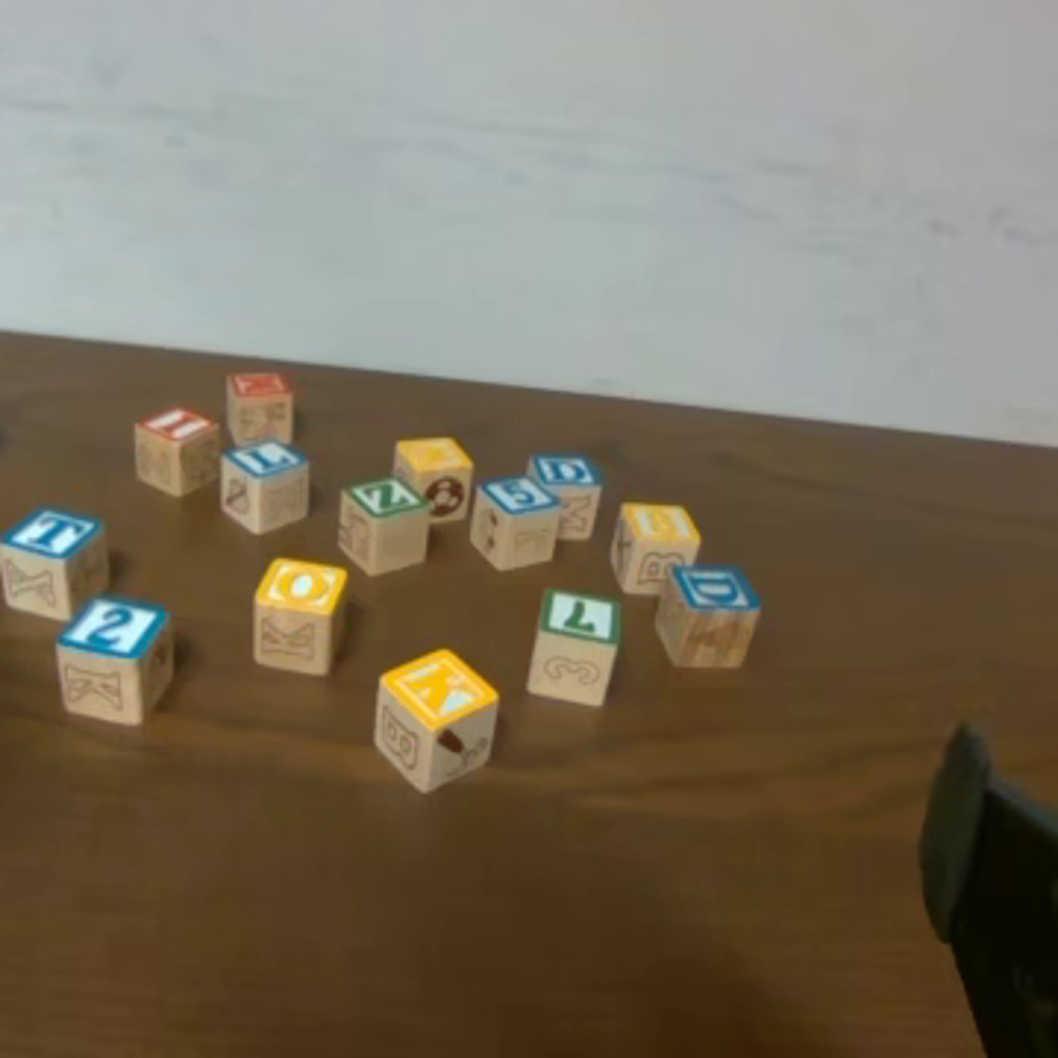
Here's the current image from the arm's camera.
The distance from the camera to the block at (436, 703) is thirty-one centimetres.
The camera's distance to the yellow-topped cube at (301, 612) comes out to thirty-five centimetres.
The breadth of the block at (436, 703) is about four centimetres.
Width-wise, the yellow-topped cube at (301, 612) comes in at three centimetres.
